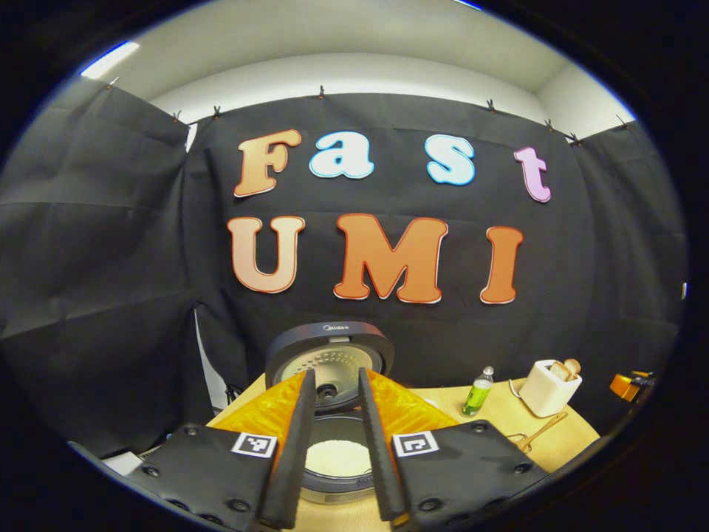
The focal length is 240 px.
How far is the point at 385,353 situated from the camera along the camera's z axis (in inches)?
14.89

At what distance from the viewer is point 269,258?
81.4 cm

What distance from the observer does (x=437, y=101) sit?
0.746 m

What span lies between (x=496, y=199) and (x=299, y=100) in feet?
3.167

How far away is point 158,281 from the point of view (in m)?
0.694

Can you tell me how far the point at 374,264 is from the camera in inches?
30.14

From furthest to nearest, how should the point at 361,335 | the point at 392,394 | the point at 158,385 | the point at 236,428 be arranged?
the point at 158,385 > the point at 361,335 > the point at 392,394 > the point at 236,428

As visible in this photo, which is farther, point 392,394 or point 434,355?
point 434,355

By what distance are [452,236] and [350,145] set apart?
525 millimetres

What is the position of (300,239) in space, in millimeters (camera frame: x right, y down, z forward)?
(-186, -106, 794)

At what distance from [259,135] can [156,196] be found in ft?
1.767

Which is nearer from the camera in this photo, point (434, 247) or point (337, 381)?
point (337, 381)

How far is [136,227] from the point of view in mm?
586

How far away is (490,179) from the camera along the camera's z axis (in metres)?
0.723

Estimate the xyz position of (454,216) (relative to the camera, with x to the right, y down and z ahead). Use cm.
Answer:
(34.4, -19.2, 74.0)

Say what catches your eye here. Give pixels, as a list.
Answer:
- spoon (542, 431)
- rice cooker (337, 484)

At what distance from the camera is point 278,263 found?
0.810 meters

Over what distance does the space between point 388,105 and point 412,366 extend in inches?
45.89
